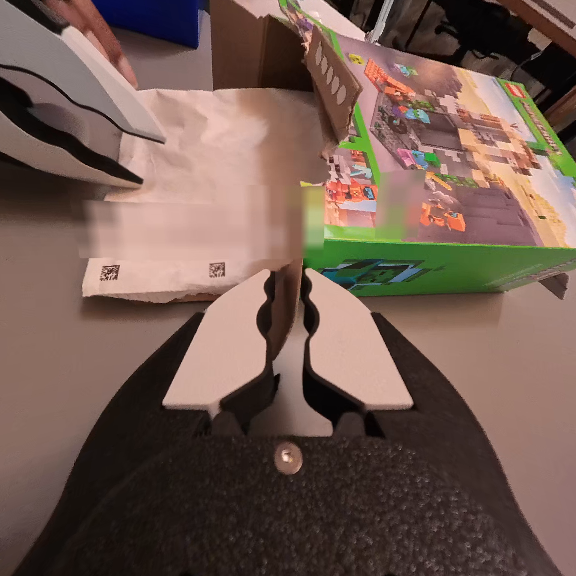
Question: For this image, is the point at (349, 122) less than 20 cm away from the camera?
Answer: Yes

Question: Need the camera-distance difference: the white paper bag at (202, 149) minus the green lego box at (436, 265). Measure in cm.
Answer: 2.6 cm

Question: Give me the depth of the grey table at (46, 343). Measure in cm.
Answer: 14.8 cm

